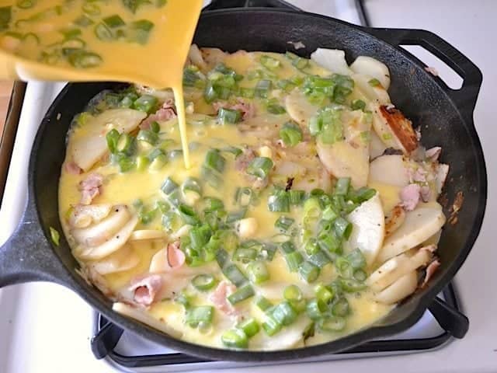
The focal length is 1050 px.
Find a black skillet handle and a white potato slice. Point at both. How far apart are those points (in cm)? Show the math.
Black skillet handle: pixel (447, 57), depth ≈ 71.4 cm
White potato slice: pixel (97, 134), depth ≈ 73.0 cm
Offset in the image plane ≈ 24.7 cm
Depth offset = 73.0 - 71.4 = 1.6 cm
Total distance = √(offset in the image plane² + depth offset²) = √(24.7² + 1.6²) = 24.8 cm
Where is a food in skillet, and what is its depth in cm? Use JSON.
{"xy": [255, 201], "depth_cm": 69.3}
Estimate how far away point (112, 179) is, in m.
0.71
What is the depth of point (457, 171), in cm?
71.9
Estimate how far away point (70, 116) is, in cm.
73.5
